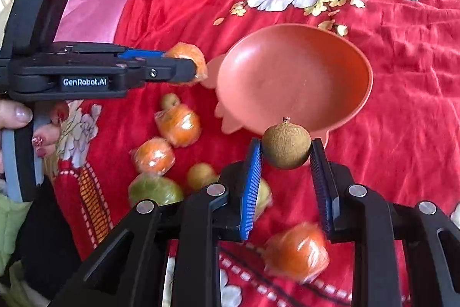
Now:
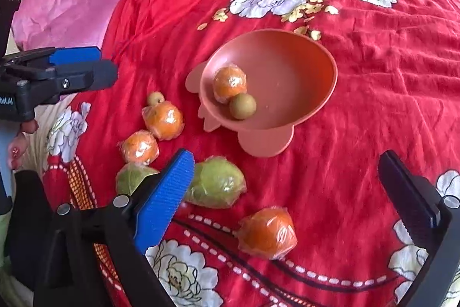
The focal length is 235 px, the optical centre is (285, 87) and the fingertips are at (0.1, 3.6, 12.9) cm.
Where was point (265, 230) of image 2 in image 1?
[296, 254]
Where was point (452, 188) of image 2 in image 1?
out of view
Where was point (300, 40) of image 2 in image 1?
[326, 35]
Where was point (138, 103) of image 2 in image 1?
[151, 107]
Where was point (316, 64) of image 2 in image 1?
[347, 63]
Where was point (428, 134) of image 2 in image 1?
out of view
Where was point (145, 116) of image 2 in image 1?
[159, 121]
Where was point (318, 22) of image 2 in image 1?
[345, 16]
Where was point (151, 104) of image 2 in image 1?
[165, 108]
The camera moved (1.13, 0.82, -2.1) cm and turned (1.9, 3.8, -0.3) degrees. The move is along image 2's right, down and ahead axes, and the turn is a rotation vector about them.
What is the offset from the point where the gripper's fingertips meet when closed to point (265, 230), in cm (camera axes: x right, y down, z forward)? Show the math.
In image 1: (296, 254)
Lens distortion: too large to triangulate
Depth ≈ 12.9 cm
Right of the camera ≈ -1.3 cm
Down from the camera ≈ 9.1 cm
Offset = (right, down, depth) - fingertips = (-1.3, 9.1, 12.9) - (0.1, 3.6, 12.9) = (-1.4, 5.5, 0.0) cm
Would closing now pinch that exact spot? no
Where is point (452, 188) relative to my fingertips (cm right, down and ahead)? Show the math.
In image 1: out of view, so can't triangulate
Depth ≈ 13.5 cm
Right of the camera ≈ 12.8 cm
Down from the camera ≈ 7.8 cm
Offset = (right, down, depth) - fingertips = (12.8, 7.8, 13.5) - (0.1, 3.6, 12.9) = (12.7, 4.2, 0.6) cm
Would closing now pinch that exact spot? no
